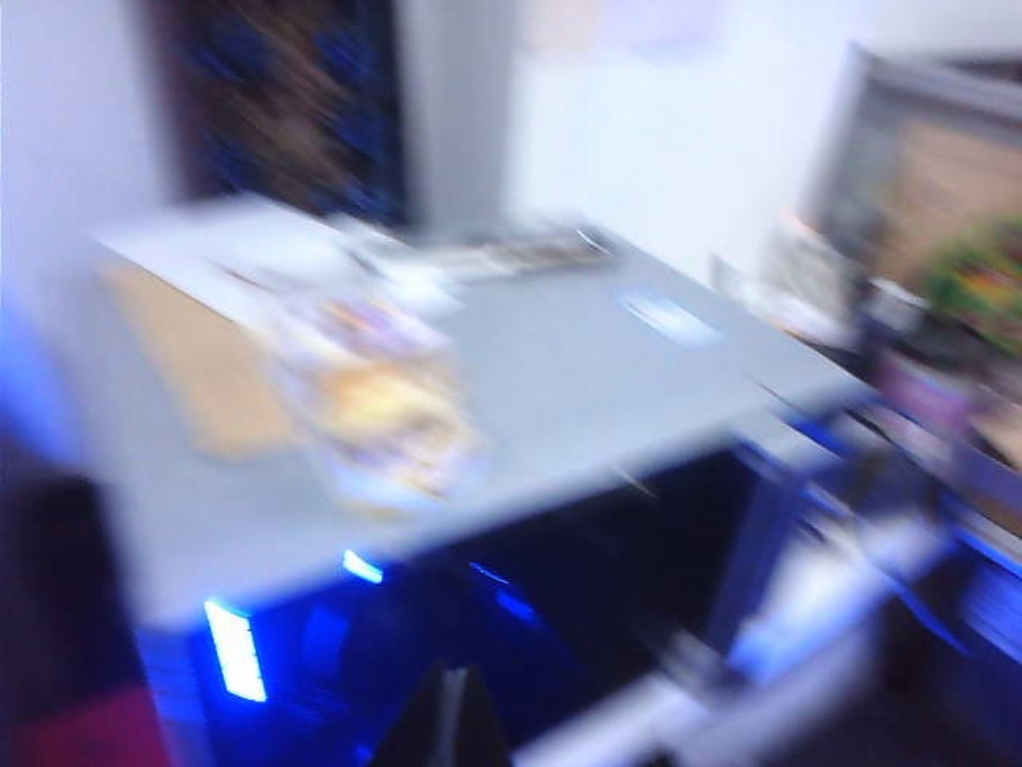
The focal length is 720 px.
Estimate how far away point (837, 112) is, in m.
1.081
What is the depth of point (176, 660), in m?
0.282
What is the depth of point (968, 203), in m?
1.031
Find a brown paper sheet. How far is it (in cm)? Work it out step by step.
Position in the image: (211, 366)
Opposite edges: (162, 376), (242, 332)
Apparent span = sqrt((242 - 162)**2 + (376 - 332)**2) = 91 px
Physical span ~ 5.5 cm
Depth = focal length * physical span / apparent span = 720 * 5.5 / 91 = 43.5 cm
